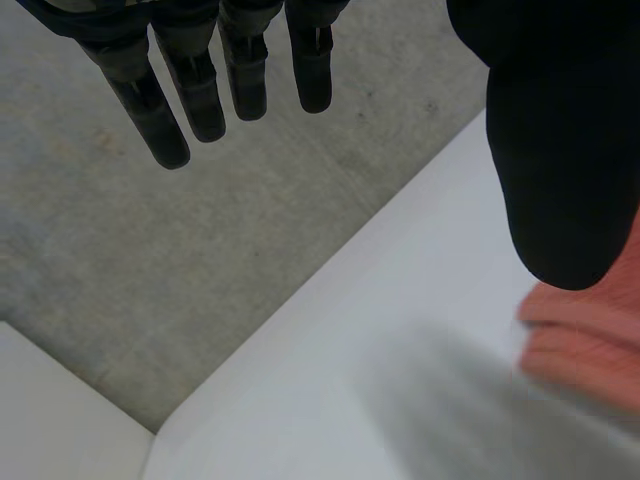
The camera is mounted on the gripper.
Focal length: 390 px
Give me the range from the camera to point (430, 281). (Unit: metres)
=> 0.407
Work out how far point (335, 426) is from the camera's viewpoint. (Unit: metres)
=> 0.339
Okay, point (224, 265) versus point (16, 414): which one's closer to the camera?
=> point (16, 414)
Out of point (279, 120) and point (260, 464), which is closer in?
=> point (260, 464)
Estimate the camera's range to point (521, 269). (Unit: metres)
=> 0.323
